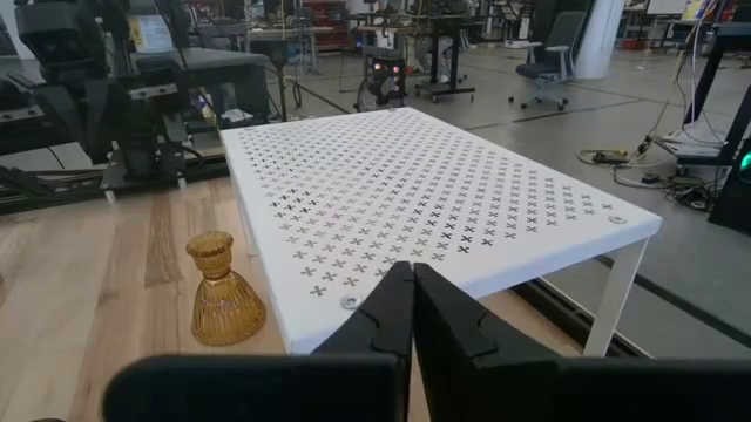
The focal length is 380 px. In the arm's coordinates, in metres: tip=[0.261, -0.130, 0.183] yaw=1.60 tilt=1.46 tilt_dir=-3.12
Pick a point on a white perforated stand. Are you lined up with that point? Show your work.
White perforated stand: at (371, 189)
Going straight down, the gripper lands at: (408, 379)
Gap right in the picture ≈ -0.015 m
Gap up in the picture ≈ 0.153 m
Picture right, in the arm's axes = (cos(yaw), sin(yaw)) = (cos(1.60), sin(1.60)) = (-0.029, 1.000)
Picture up, in the arm's axes = (-sin(yaw), cos(yaw)) = (-1.000, -0.029)
Move = gap right * picture right + gap up * picture up = -0.015 * (-0.029, 1.000) + 0.153 * (-1.000, -0.029) = (-0.153, -0.019) m
Goal = tip + move = (0.261, -0.130) + (-0.153, -0.019) = (0.108, -0.149) m
Distance to move = sqrt((-0.153)^2 + (-0.019)^2) = 0.154 m
Lined up (within 0.02 m)? 0.154 >= 0.02, so no
